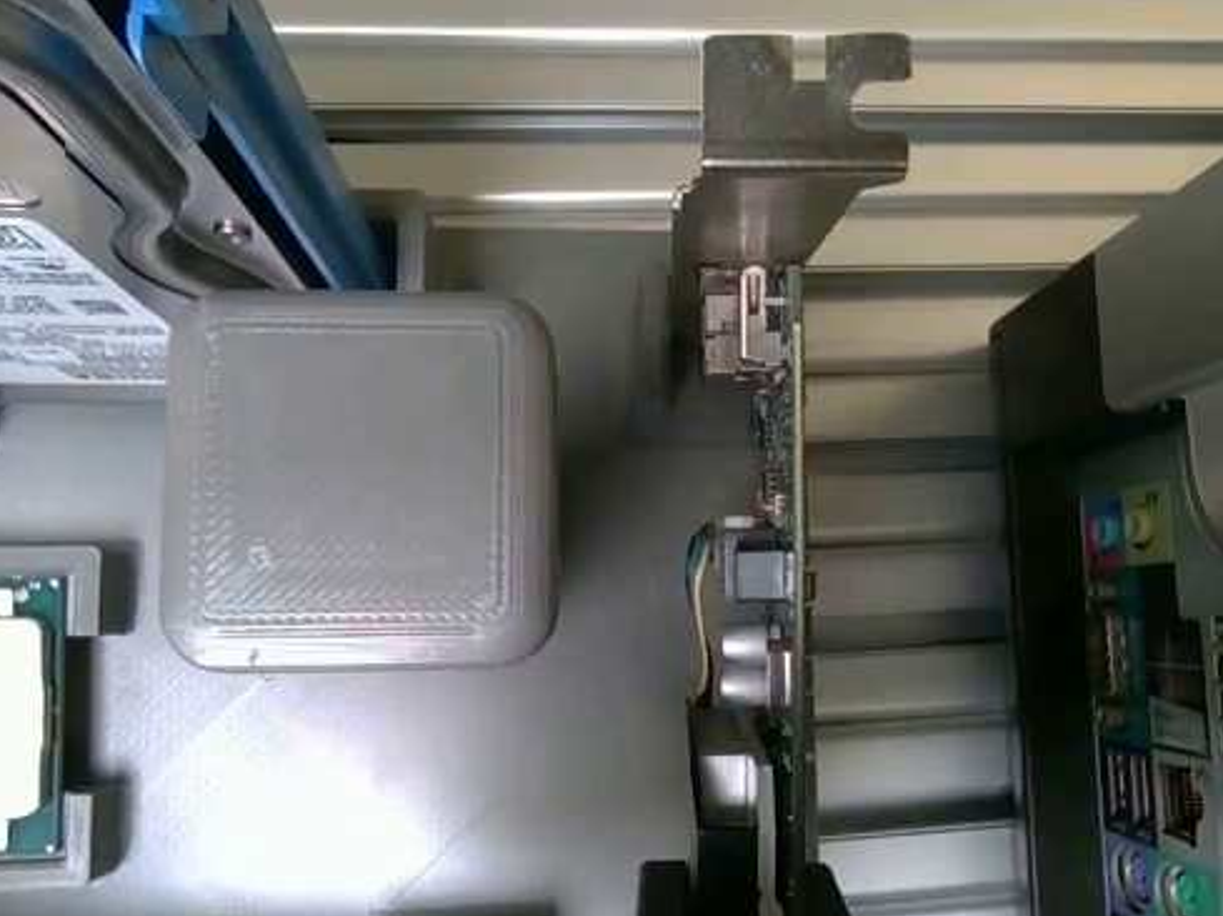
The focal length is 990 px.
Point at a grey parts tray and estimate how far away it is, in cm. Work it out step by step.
Position in the image: (361, 489)
Opposite edges: (168, 481), (553, 481)
Size in the image = 553 − 168 = 385 px
True size ≈ 2.7 cm
Depth = focal length × true size / size in the image = 990 × 2.7 / 385 = 6.9 cm
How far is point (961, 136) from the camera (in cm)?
23.6
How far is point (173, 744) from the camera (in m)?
0.197
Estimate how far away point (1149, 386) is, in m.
0.161
